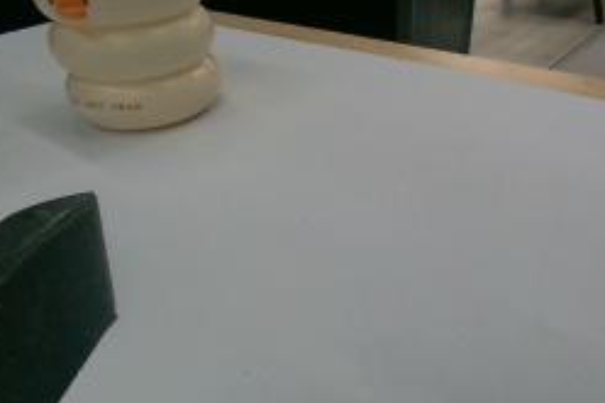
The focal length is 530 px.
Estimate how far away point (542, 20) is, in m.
3.069
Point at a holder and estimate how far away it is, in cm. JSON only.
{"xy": [130, 35], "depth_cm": 30.8}
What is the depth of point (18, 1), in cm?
94.3
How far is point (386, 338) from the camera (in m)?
0.193
